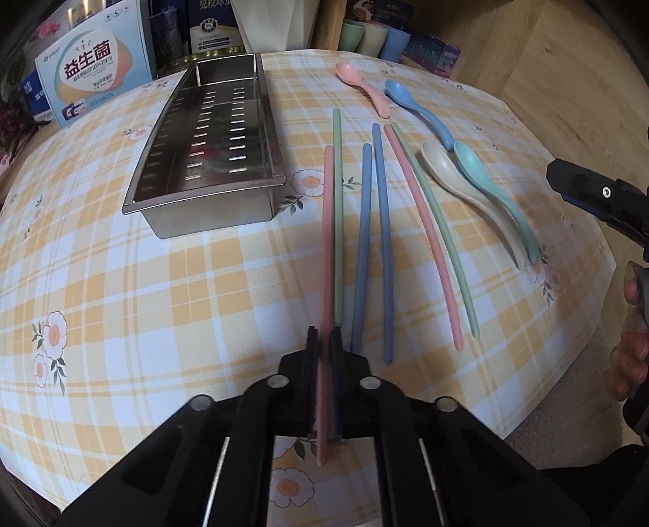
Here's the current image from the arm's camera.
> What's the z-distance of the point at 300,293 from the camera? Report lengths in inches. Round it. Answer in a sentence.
The range from the camera to the point at 300,293 is 6 in.
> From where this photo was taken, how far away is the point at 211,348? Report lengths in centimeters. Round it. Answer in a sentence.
The point at 211,348 sits 12 cm from the camera.
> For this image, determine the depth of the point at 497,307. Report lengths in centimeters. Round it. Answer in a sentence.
From the viewpoint of this photo, the point at 497,307 is 15 cm away.
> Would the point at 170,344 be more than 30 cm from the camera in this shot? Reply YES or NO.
NO
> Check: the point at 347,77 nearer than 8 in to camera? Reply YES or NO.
NO
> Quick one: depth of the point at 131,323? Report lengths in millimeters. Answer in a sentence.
From the lens, the point at 131,323 is about 116 mm away.
